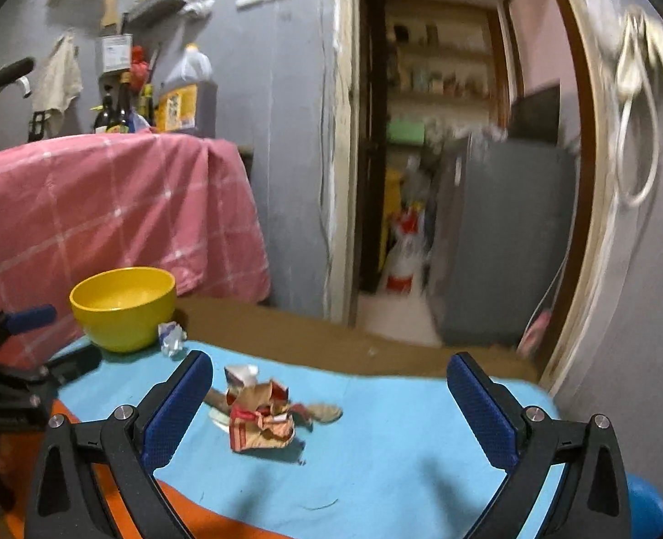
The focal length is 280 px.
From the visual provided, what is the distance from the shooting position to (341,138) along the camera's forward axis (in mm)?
590

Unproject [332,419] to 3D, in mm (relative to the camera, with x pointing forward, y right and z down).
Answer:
(189, 1, 112)

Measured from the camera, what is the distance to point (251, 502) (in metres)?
0.12

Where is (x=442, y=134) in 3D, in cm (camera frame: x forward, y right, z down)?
(150.0, 69.7, -84.0)

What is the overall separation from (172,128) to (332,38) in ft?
1.38

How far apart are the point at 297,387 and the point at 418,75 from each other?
6.532 ft

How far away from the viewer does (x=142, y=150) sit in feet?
1.06

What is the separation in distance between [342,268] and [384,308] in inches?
30.68

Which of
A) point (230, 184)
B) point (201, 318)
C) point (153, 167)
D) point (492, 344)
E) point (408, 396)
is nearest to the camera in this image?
point (408, 396)

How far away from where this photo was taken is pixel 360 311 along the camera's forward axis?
1.39 metres

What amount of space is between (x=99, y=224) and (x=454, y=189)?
3.604 ft

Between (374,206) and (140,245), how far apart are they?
4.048ft

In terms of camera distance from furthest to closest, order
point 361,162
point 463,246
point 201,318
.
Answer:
point 463,246
point 361,162
point 201,318

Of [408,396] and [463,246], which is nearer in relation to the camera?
[408,396]

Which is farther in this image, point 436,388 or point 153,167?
point 153,167

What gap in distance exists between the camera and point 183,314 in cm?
32.3

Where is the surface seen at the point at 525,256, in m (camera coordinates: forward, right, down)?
(0.870, 0.730, -0.049)

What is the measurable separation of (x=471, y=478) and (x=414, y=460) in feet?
0.14

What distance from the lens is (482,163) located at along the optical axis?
2.660 feet

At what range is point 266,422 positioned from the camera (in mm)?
156

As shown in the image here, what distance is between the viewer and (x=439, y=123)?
5.219 feet

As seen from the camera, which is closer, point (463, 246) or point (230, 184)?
point (230, 184)

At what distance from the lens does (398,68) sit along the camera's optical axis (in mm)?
1497
